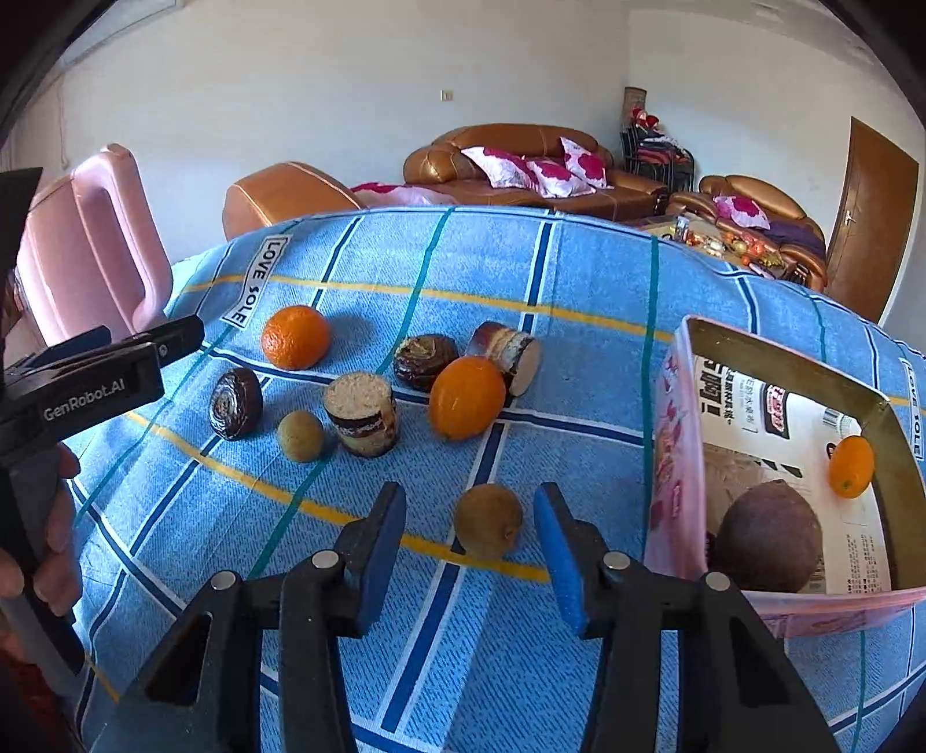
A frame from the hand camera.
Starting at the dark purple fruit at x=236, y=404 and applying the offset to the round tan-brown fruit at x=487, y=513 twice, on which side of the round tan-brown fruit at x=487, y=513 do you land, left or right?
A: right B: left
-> A
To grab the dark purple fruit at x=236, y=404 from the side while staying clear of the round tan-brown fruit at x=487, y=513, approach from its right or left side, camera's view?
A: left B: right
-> A
